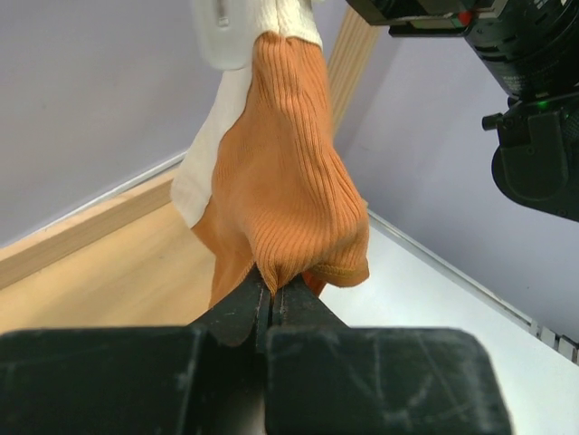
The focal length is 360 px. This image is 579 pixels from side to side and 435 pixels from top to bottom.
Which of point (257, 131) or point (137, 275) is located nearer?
point (257, 131)

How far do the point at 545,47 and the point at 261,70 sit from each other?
17.1 centimetres

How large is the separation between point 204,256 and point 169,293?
2.77 inches

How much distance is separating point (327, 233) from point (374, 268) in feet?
1.536

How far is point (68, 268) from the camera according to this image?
44.0cm

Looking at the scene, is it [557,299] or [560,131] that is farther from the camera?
[557,299]

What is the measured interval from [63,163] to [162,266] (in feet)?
0.594

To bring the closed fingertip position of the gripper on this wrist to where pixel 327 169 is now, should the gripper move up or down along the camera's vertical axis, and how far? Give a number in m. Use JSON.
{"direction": "up", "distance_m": 0.033}

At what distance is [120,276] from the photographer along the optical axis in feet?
1.477

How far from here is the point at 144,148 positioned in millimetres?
548

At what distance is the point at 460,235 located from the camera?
61.1 centimetres

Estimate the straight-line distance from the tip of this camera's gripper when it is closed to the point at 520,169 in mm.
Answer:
172

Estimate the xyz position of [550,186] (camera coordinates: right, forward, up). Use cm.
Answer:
(15.8, 21.4, 2.2)

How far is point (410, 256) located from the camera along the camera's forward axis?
1.946 feet

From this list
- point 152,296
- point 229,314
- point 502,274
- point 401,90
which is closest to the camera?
point 229,314

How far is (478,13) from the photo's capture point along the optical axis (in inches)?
5.88

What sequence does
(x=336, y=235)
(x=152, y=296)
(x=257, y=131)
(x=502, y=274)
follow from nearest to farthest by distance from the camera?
(x=336, y=235) → (x=257, y=131) → (x=152, y=296) → (x=502, y=274)

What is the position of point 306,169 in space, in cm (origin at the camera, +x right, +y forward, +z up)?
(0.5, 11.5, 1.7)

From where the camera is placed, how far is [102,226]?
0.466m

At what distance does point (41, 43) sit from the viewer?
352 mm

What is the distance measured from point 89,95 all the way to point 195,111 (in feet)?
0.637

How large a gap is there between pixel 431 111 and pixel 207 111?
372 millimetres

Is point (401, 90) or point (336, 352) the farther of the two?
point (401, 90)

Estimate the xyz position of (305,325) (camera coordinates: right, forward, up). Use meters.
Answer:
(0.003, 0.076, -0.022)

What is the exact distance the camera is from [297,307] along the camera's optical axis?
0.292 feet

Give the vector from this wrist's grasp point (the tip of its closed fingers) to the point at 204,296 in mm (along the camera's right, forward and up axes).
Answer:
(-109, 310, -80)

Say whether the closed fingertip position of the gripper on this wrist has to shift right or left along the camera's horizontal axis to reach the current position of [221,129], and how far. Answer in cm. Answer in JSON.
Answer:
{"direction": "left", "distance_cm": 2.6}
